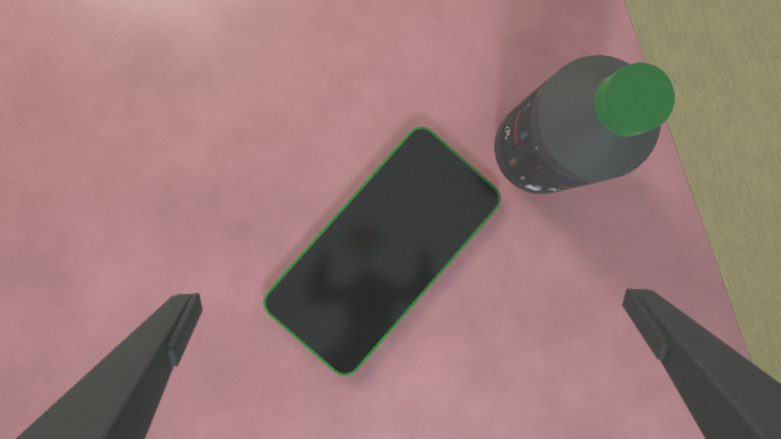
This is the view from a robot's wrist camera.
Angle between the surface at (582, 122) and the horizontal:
54 deg
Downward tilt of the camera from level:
87 deg
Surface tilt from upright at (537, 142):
1 deg
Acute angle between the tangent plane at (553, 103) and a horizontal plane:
54 deg
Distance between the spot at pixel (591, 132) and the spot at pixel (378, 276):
15.8cm
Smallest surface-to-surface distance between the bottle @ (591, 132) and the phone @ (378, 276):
1.1cm
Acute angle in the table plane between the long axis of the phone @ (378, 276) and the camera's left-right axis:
49 deg
